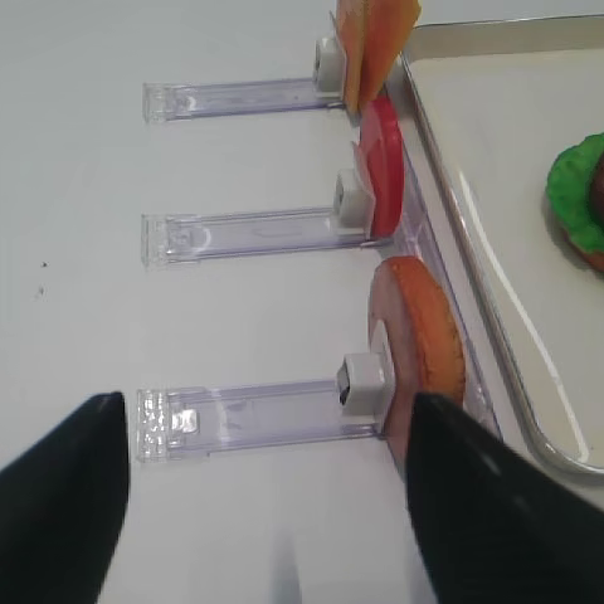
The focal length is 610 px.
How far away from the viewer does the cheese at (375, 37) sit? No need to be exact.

42 cm

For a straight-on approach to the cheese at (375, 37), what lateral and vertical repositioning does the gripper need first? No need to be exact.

8 cm right / 7 cm up

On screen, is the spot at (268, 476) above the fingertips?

no

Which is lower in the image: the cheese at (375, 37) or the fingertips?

the fingertips

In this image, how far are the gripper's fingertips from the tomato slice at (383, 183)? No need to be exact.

26 cm

